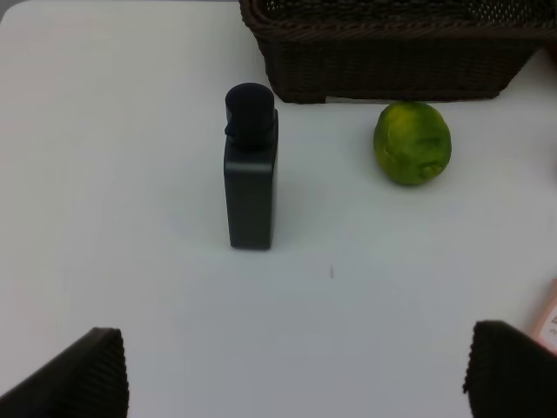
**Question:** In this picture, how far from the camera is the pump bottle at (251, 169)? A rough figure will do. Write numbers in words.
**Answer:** thirty-five centimetres

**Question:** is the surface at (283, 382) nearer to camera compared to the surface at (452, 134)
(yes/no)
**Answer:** yes

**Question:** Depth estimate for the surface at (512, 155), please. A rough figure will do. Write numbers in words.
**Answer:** fifty-one centimetres

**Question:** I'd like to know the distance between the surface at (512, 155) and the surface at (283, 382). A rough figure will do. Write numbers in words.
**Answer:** thirty-one centimetres

